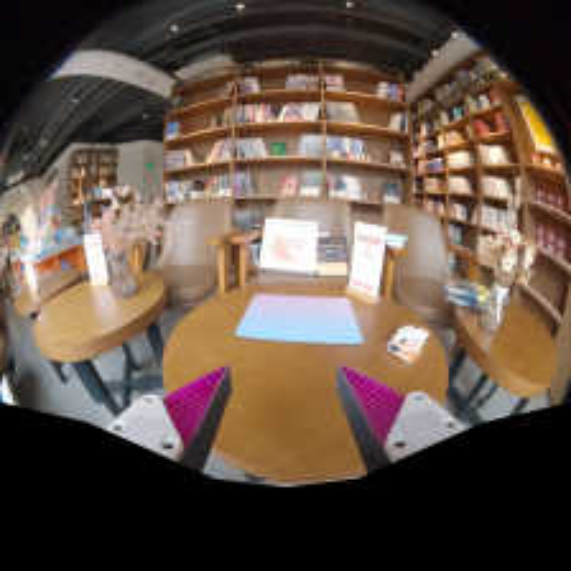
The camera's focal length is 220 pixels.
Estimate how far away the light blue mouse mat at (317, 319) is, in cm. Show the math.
Real span ≈ 26.8 cm
Opposite edges: (244, 316), (358, 322)
Span in pixels = √((358 - 244)² + (322 - 316)²) = 114 px
Depth = focal length · real span / span in pixels = 220 · 26.8 / 114 = 51.7 cm
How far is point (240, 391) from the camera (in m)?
0.309
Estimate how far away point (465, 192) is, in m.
1.863
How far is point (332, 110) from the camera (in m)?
1.520
